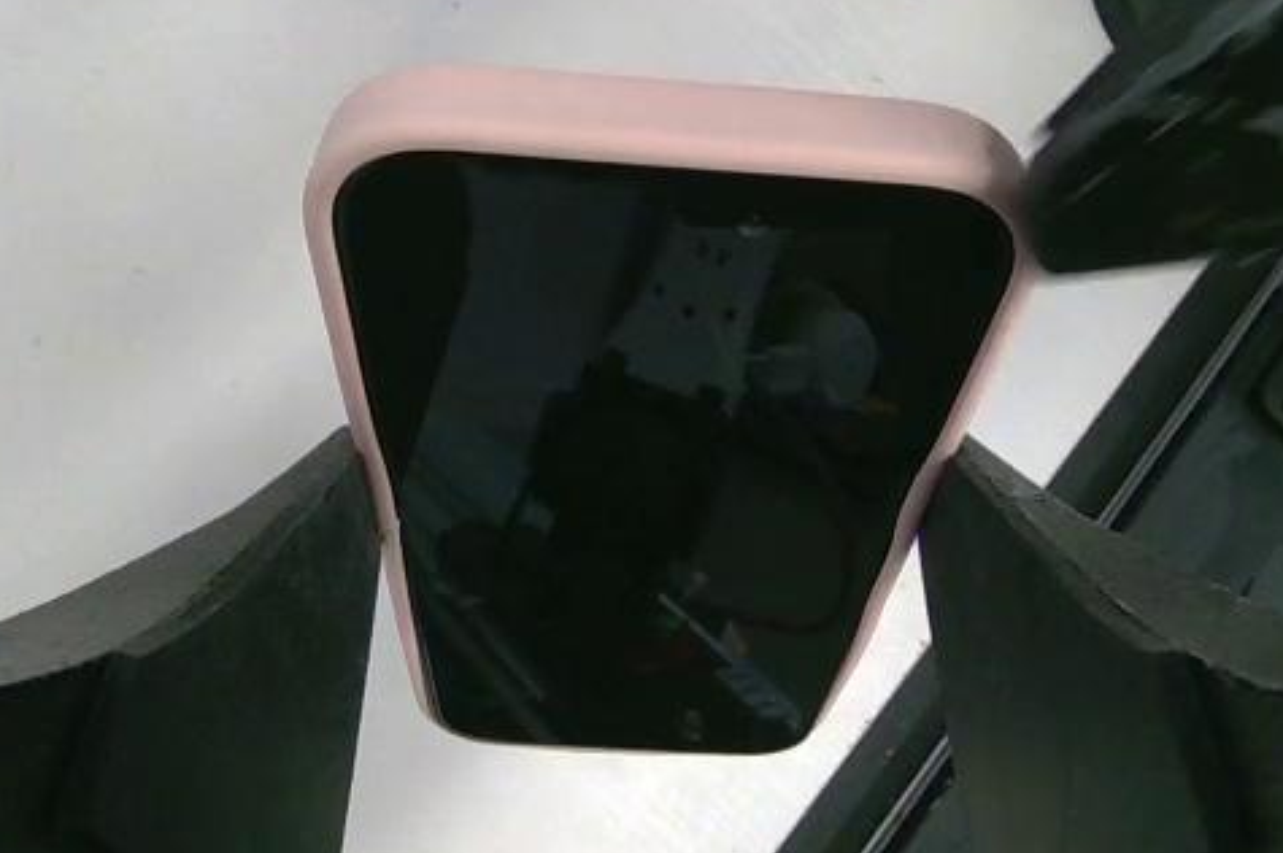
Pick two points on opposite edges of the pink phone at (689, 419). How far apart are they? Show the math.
Actual size: about 7.3 cm
Edge pixels: (345, 393), (956, 440)
Apparent size = sqrt((956 - 345)^2 + (440 - 393)^2) = 613 px
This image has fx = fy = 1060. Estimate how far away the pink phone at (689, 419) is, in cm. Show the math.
Distance = focal length * actual size / apparent size = 1060 * 7.3 / 613 = 12.6 cm
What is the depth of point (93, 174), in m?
0.349
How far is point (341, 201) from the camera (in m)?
0.102
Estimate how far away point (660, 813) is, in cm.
37.1
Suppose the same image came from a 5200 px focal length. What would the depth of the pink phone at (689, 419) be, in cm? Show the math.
Distance = focal length * actual size / apparent size = 5200 * 7.3 / 613 = 61.9 cm
